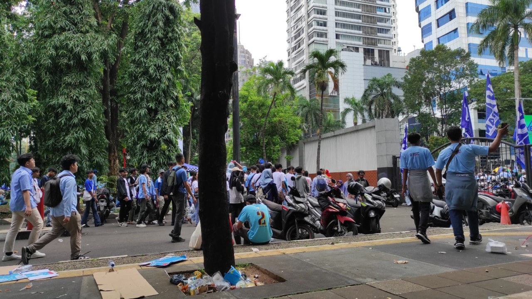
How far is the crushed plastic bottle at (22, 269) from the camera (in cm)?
560.2
